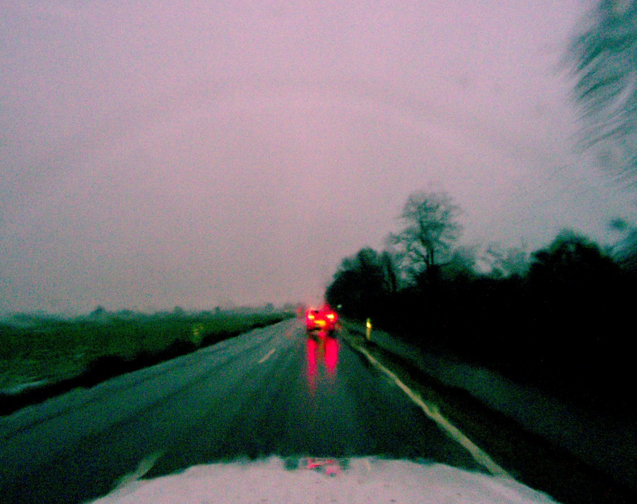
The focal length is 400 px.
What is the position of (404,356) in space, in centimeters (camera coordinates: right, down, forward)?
(283, 335, 1271)

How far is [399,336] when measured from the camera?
78.9ft

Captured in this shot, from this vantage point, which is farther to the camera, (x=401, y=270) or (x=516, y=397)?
(x=401, y=270)

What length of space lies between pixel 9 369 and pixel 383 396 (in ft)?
70.3

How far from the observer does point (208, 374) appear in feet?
30.3

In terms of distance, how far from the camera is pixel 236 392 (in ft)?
22.9

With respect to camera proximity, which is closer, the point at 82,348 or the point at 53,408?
the point at 53,408

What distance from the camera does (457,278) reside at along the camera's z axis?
114ft

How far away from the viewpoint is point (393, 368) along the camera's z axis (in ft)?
33.7

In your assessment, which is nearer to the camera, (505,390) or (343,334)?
(505,390)

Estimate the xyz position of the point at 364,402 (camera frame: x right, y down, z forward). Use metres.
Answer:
(0.76, 2.40, 6.21)

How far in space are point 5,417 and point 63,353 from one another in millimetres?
25473

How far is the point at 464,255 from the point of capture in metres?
36.8

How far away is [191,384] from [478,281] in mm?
40606

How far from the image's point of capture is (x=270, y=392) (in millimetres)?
7141

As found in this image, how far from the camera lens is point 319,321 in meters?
22.3

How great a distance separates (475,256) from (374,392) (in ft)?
97.3

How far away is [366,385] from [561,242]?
51.3m

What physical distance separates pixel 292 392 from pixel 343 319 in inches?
615

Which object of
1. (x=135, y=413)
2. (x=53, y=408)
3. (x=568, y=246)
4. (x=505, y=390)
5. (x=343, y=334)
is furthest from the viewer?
(x=568, y=246)

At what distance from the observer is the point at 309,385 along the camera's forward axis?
766 centimetres

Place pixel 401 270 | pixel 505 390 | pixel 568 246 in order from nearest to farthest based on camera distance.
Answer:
pixel 505 390 → pixel 401 270 → pixel 568 246

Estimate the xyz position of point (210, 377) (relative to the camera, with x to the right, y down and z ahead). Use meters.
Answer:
(-2.52, 2.91, 9.09)
